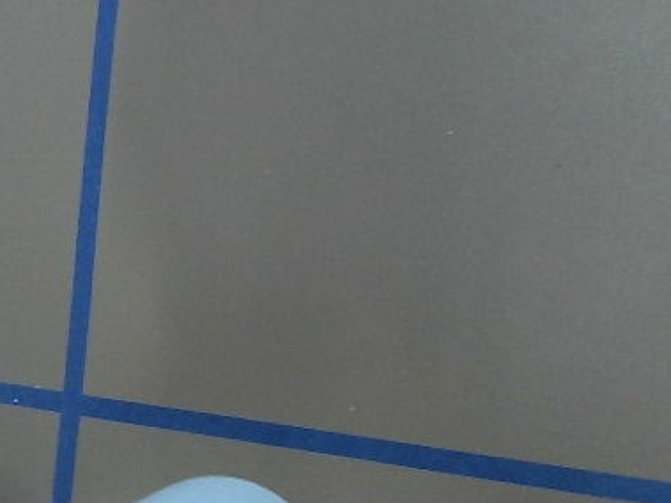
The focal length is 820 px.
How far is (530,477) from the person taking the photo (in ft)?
1.117

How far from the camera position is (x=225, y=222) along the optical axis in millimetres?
368

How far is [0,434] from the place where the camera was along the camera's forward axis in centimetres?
37.9

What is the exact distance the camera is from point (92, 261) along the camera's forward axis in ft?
1.236

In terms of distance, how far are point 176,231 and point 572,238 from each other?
0.566 ft

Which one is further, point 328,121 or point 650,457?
point 328,121

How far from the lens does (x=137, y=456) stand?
36.7 centimetres

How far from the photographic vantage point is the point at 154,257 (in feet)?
1.220

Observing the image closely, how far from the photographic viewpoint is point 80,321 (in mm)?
376

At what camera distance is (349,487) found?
35.2 centimetres

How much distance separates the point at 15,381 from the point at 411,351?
18.8 cm

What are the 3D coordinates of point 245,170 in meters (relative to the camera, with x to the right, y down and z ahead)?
(-0.041, -0.036, 0.368)

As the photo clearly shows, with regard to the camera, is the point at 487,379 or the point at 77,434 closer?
the point at 487,379

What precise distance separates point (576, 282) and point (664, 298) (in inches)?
1.34

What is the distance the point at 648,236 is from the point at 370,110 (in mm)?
125

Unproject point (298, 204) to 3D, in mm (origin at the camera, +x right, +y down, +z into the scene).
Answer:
(-17, -21, 363)

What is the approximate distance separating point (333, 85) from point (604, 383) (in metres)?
0.169

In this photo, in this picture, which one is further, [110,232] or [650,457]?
[110,232]

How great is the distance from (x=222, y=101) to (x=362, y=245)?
0.303ft

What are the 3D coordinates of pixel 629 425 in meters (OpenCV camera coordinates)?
(0.117, 0.070, 0.336)

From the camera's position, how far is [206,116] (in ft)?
1.221
